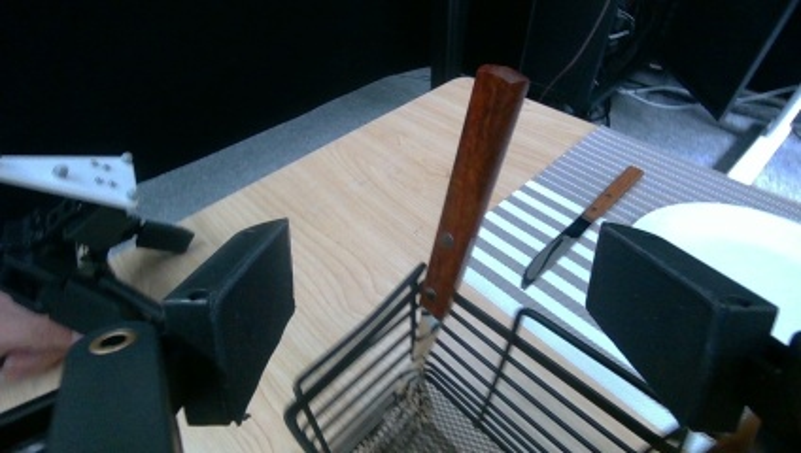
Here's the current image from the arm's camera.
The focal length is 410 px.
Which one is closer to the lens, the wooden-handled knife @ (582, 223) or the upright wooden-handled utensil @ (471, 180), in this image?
upright wooden-handled utensil
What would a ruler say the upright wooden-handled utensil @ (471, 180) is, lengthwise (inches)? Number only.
3.8
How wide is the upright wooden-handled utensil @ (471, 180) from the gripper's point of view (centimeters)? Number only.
1.5
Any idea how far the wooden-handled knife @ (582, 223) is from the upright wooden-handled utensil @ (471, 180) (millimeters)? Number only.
277
